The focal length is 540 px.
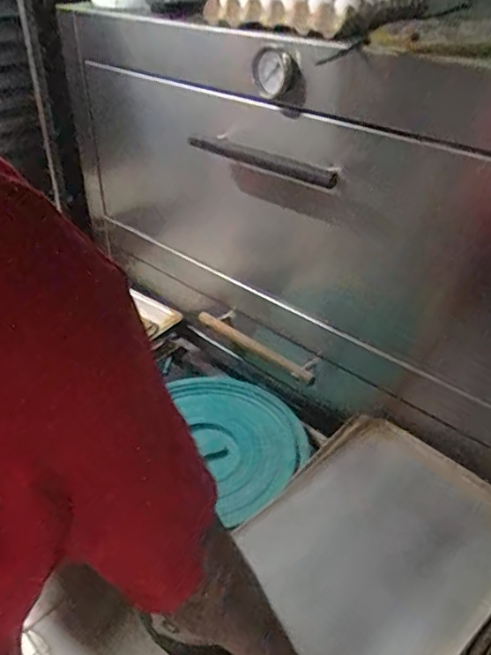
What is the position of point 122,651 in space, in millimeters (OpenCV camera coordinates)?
(-294, 779, 1289)

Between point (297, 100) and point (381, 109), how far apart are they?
16.1 cm

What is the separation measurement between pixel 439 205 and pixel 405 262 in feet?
0.413

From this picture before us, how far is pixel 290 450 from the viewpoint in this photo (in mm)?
1137

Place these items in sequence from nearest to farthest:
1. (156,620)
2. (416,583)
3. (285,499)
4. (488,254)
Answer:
(488,254)
(416,583)
(285,499)
(156,620)

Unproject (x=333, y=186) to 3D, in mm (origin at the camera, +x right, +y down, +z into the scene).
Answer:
(144, -231, 880)

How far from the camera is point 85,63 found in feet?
4.223

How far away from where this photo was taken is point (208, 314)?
1.249 metres

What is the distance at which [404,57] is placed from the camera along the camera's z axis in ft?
2.499

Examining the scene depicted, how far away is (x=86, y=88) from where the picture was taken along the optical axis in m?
1.311

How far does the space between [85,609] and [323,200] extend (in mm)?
1140

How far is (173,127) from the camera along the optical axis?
48.15 inches

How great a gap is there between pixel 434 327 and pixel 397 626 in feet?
1.665

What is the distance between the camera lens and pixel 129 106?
1.277 metres

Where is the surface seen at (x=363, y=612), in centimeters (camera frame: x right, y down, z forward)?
(20.5, 49.3, 93.4)

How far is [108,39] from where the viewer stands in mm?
1233

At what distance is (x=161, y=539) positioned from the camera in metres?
0.396

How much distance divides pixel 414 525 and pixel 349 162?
2.126ft

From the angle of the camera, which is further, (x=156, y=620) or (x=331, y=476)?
(x=156, y=620)

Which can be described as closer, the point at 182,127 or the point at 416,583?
the point at 416,583

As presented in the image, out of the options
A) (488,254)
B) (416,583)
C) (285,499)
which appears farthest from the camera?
(285,499)

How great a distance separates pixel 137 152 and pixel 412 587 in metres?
1.100

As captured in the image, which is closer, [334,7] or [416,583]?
[334,7]
